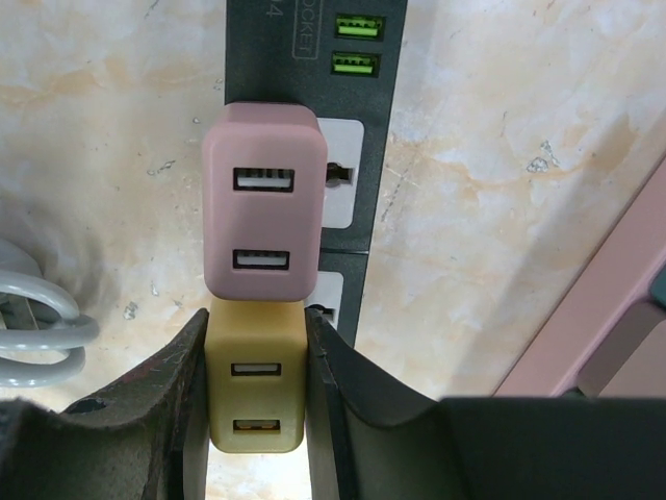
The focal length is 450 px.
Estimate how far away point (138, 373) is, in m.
0.090
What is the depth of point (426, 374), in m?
0.206
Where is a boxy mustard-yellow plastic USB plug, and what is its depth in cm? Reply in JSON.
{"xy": [254, 343], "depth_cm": 11.0}
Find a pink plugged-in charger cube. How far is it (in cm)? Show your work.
Position in the image: (263, 141)
Endpoints: (203, 202), (323, 202)
Size in the image = 323 − 203 = 120 px
Real size ≈ 2.5 cm
Distance from the camera = focal length × real size ÷ size in the image = 450 × 2.5 ÷ 120 = 9.4 cm
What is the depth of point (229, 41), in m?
0.120
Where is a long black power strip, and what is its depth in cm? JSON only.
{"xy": [312, 49], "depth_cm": 12.1}
